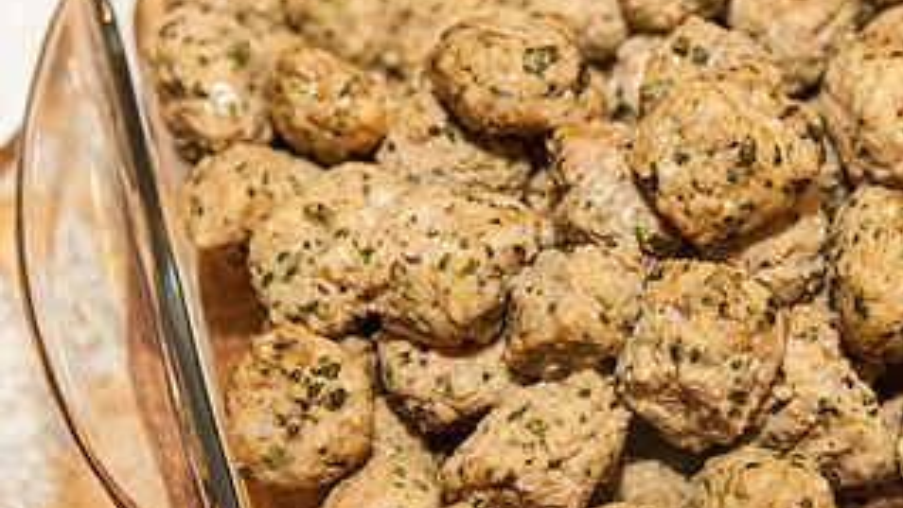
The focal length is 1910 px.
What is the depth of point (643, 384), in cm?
39.9
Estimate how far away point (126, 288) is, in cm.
45.2
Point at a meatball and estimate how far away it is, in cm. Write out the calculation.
Position in the image: (725, 154)
Endpoints: (640, 183), (816, 126)
Span in the image = √((816 − 640)² + (183 − 126)²) = 185 px
Actual span ≈ 3.9 cm
Distance = focal length × actual span ÷ span in the image = 1910 × 3.9 ÷ 185 = 40.3 cm
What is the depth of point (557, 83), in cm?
42.2
